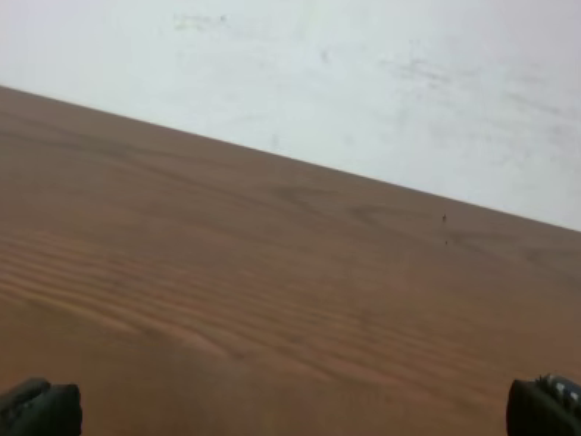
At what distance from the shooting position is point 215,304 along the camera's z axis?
35.3 centimetres

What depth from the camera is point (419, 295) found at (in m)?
0.415

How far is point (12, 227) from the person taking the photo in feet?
1.254

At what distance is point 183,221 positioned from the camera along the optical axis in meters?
0.439

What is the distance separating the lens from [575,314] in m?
0.440

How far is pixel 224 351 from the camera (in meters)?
0.316

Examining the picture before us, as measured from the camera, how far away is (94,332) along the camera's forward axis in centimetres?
30.8

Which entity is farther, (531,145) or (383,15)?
(531,145)

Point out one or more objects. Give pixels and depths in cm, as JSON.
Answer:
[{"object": "white wall", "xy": [409, 72], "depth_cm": 55.5}]

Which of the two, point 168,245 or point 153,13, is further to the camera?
point 153,13

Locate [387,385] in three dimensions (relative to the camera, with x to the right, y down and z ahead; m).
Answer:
(0.066, 0.113, 0.319)

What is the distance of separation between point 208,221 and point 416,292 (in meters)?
0.201

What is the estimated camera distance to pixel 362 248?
0.465 m

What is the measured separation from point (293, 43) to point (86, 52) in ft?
0.828

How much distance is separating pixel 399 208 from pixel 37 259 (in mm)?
376

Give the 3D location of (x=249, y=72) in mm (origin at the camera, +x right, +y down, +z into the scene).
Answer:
(-49, -172, 574)

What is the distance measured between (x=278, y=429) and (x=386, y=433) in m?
0.067

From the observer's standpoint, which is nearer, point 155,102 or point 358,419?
point 358,419
